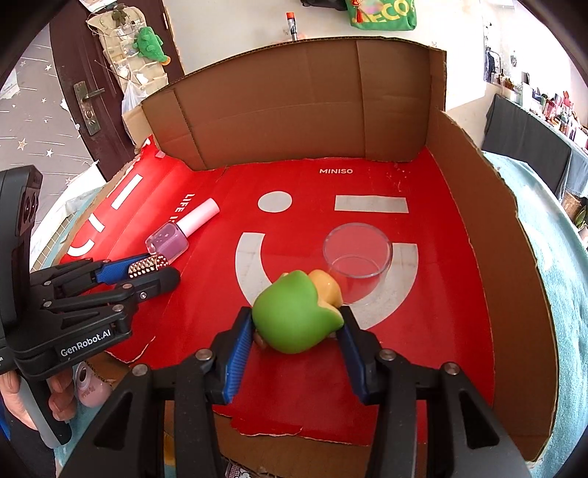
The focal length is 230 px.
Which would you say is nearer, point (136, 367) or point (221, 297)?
point (136, 367)

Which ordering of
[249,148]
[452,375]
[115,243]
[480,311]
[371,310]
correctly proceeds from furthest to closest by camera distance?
[249,148]
[115,243]
[371,310]
[480,311]
[452,375]

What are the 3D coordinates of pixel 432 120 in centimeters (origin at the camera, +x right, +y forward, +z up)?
(13.3, 15.8, 12.9)

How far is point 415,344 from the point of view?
0.108m

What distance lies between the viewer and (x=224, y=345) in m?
0.083

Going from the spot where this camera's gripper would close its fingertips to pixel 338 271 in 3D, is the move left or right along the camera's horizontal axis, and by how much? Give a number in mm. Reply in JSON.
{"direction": "right", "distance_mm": 21}

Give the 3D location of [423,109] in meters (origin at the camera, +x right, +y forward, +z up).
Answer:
(0.127, 0.161, 0.144)

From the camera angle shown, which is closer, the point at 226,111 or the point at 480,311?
the point at 480,311

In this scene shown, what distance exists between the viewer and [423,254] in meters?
0.144

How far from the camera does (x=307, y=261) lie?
0.160 m

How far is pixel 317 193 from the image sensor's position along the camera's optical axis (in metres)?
0.208

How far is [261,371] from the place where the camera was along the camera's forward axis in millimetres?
116

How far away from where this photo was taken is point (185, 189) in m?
0.265

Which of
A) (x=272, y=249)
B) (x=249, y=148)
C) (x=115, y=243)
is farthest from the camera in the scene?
(x=249, y=148)

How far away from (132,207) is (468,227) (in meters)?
0.332

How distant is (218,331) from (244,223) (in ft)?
0.321

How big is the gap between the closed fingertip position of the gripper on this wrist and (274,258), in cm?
5.2

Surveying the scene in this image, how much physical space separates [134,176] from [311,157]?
9.16 inches

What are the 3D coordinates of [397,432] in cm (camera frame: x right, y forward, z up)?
(2.6, 4.0, -4.5)

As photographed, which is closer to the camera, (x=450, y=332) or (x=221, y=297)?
(x=450, y=332)

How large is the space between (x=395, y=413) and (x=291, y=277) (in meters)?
0.075

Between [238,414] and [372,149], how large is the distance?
25.8 cm

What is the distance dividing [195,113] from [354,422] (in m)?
0.325

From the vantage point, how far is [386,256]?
11.2cm

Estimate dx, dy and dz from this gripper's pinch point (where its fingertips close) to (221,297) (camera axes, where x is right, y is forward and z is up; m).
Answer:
(-0.052, 0.021, 0.007)

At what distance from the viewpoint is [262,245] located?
17.5 centimetres

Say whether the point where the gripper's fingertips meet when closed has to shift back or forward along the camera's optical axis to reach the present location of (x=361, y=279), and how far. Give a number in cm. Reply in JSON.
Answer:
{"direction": "back", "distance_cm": 2.0}
